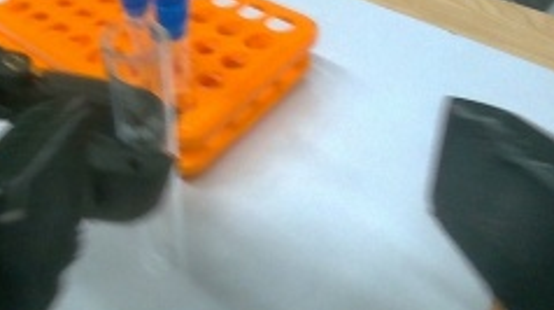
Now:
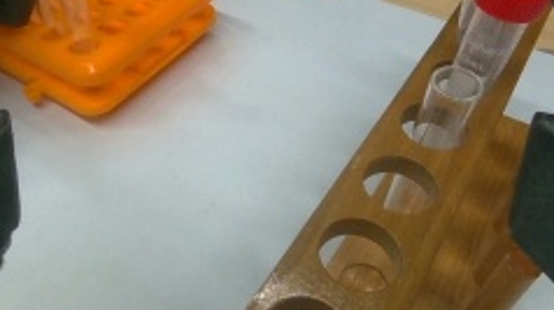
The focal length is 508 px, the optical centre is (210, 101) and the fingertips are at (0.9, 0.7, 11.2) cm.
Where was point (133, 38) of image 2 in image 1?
[235, 95]
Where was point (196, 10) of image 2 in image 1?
[295, 59]
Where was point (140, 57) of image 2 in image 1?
[239, 112]
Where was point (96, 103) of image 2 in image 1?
[190, 161]
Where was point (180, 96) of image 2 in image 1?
[275, 152]
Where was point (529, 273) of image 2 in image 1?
out of view
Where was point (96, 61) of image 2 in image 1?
[197, 121]
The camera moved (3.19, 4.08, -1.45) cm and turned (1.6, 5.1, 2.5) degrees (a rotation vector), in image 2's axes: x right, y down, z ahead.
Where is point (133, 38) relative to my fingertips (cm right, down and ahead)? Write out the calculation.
Same point in image 1: (235, 95)
Lens distortion: small
Without the rotation = (235, 95) rotated by (-1.6, -5.1, -2.5) degrees = (190, 109)
Shift in y = 109 - 38 = 71 px
Pixels from centre = 109 - 101 = 8 px
Depth = (focal length * move down - pixels from centre * move ahead) / shift = (508 * 4.08 - 8 * (-1.45)) / 71 = (2072.64 - (-11.6)) / 71 = 2084.24 / 71 = 29.4 cm
Right of the camera = (x - centre x) * depth / focal length = (133 - 210) * 29.4 / 508 = -4.5 cm
Down from the camera = (y - centre y) * depth / focal length = (38 - 101) * 29.4 / 508 = -3.6 cm
Offset = (right, down, depth) - fingertips = (-4.5, -3.6, 29.4) - (0.9, 0.7, 11.2) = (-5.4, -4.3, 18.2) cm
Would closing now pinch that exact spot? no
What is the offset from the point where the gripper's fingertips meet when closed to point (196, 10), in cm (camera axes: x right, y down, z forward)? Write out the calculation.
Same point in image 1: (295, 59)
Lens distortion: small
Without the rotation = (295, 59) rotated by (-1.6, -5.1, -2.5) degrees = (247, 71)
Shift in y = 71 - 10 = 61 px
Pixels from centre = 71 - 101 = -30 px
Depth = (focal length * move down - pixels from centre * move ahead) / shift = (508 * 4.08 - (-30) * (-1.45)) / 61 = (2072.64 - 43.5) / 61 = 2029.14 / 61 = 33.3 cm
Right of the camera = (x - centre x) * depth / focal length = (196 - 210) * 33.3 / 508 = -0.9 cm
Down from the camera = (y - centre y) * depth / focal length = (10 - 101) * 33.3 / 508 = -6.0 cm
Offset = (right, down, depth) - fingertips = (-0.9, -6.0, 33.3) - (0.9, 0.7, 11.2) = (-1.8, -6.7, 22.1) cm
Would closing now pinch that exact spot? no
